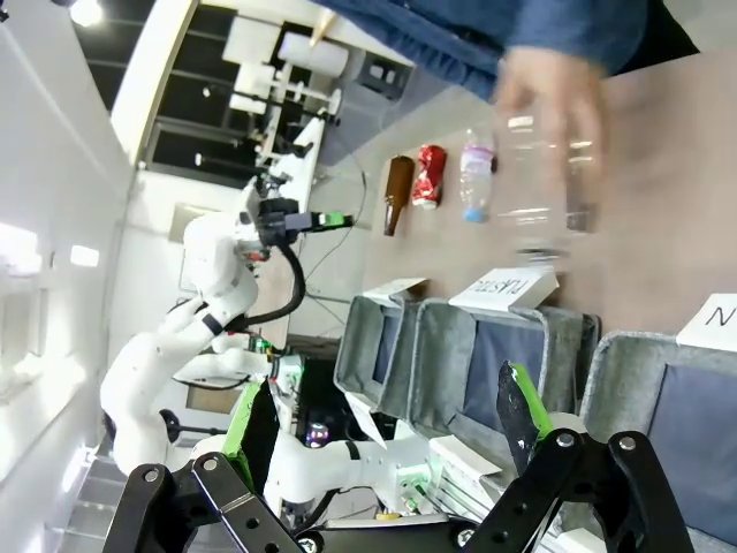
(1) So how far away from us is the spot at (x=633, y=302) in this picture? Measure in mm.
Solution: 422 millimetres
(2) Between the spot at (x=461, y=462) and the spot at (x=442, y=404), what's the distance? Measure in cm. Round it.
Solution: 17 centimetres
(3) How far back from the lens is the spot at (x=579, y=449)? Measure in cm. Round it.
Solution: 10 centimetres
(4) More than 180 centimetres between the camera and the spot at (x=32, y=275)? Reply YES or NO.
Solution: YES
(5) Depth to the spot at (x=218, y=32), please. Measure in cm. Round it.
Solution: 496 centimetres
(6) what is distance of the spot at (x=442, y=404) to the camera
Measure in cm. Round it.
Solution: 69 centimetres
